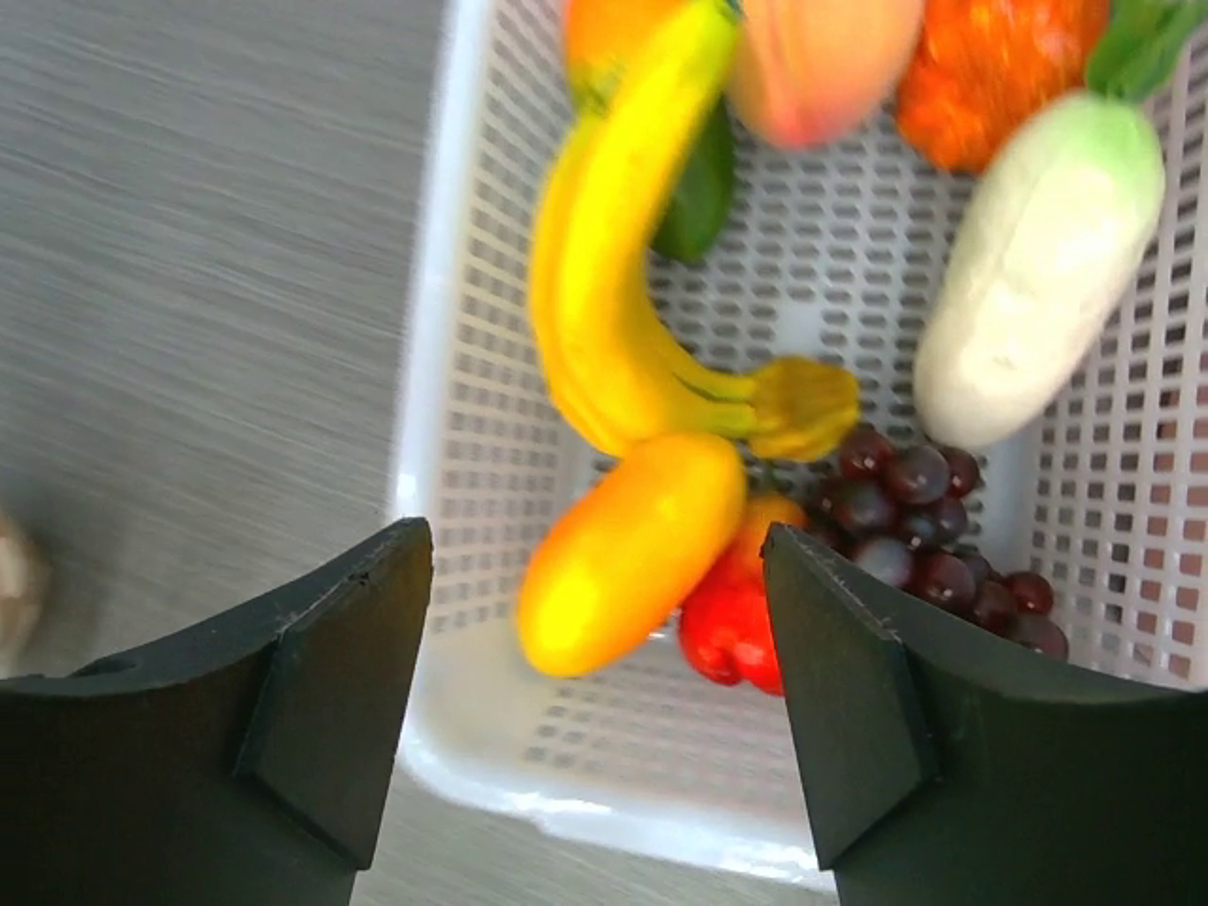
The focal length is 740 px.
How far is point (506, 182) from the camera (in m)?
0.28
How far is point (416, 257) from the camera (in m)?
0.36
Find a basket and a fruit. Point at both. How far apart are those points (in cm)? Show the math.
Basket: at (648, 759), depth ≈ 25.4 cm
Fruit: at (916, 476), depth ≈ 25.0 cm
Difference across the image ≈ 13.3 cm
Depth difference = 25.4 - 25.0 = 0.4 cm
Total distance = √(difference across the image² + depth difference²) = √(13.3² + 0.4²) = 13.3 cm
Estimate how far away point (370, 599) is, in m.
0.12
